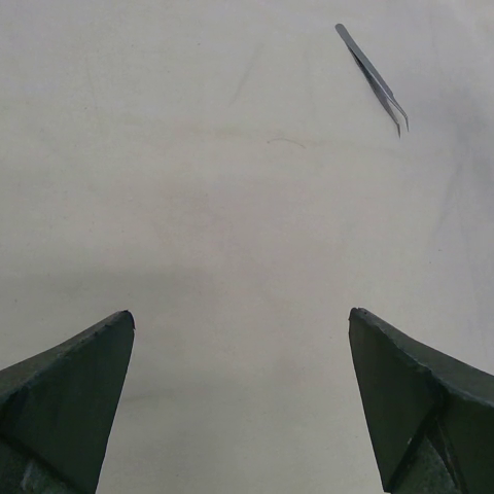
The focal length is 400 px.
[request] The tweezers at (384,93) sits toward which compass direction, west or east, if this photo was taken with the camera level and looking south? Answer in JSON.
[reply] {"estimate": "west"}
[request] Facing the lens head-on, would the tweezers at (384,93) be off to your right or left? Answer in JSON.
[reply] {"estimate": "left"}
